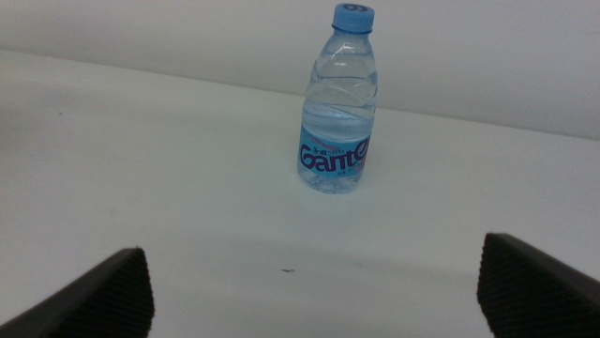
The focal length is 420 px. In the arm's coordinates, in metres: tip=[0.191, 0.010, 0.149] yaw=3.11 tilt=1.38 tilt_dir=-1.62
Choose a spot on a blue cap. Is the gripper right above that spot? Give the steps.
Blue cap: at (352, 15)
Spot straight below the gripper: below the image
Error right in the image ≈ 0.027 m
Error up in the image ≈ 0.232 m
Image right, in the arm's axes = (cos(yaw), sin(yaw)) = (cos(3.11), sin(3.11)) = (-1.000, 0.032)
Image up, in the arm's axes = (-sin(yaw), cos(yaw)) = (-0.032, -1.000)
Move = error right × image right + error up × image up = 0.027 × (-1.000, 0.032) + 0.232 × (-0.032, -1.000) = (-0.034, -0.231) m
New position = tip + move = (0.191, 0.010) + (-0.034, -0.231) = (0.157, -0.221) m
Length of the move = √((-0.034)² + (-0.231)²) = 0.233 m
Lined up (within 0.02 m)? 0.233 ≥ 0.02, so no
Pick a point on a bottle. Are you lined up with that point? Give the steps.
Bottle: at (338, 109)
Spot straight below the gripper: below the image
Error right in the image ≈ 0.030 m
Error up in the image ≈ 0.234 m
Image right, in the arm's axes = (cos(yaw), sin(yaw)) = (cos(3.11), sin(3.11)) = (-1.000, 0.032)
Image up, in the arm's axes = (-sin(yaw), cos(yaw)) = (-0.032, -1.000)
Move = error right × image right + error up × image up = 0.030 × (-1.000, 0.032) + 0.234 × (-0.032, -1.000) = (-0.037, -0.233) m
New position = tip + move = (0.191, 0.010) + (-0.037, -0.233) = (0.154, -0.223) m
Length of the move = √((-0.037)² + (-0.233)²) = 0.236 m
Lined up (within 0.02 m)? 0.236 ≥ 0.02, so no
